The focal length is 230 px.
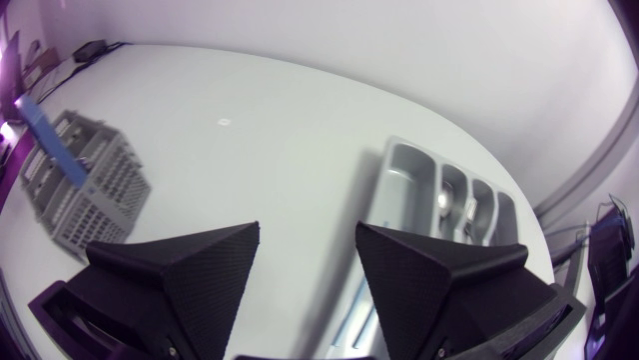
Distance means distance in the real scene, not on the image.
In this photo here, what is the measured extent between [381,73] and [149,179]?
535mm

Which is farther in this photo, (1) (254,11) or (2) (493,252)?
(1) (254,11)

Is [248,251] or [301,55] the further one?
[301,55]

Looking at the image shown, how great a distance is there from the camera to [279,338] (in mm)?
195

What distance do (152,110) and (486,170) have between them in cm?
73.9

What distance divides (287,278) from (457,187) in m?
0.291

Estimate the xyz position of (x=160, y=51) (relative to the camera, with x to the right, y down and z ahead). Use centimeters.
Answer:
(-49.0, -38.1, 54.9)

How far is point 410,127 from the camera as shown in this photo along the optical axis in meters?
0.439

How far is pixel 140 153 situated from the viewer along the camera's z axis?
12.28 inches

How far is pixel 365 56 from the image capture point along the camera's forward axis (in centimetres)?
48.1

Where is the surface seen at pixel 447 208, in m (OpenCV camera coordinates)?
(0.215, 0.063, 0.306)

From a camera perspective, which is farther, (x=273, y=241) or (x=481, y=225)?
(x=481, y=225)

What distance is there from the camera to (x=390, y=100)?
19.25 inches

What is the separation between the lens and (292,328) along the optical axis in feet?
0.669

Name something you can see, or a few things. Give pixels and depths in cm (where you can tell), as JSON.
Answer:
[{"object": "organizer", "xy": [399, 165], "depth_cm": 34.7}, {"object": "basket", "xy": [85, 185]}]

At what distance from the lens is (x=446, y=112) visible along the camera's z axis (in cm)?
50.8

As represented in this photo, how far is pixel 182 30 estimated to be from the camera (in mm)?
540

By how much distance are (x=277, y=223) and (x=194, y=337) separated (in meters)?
0.231
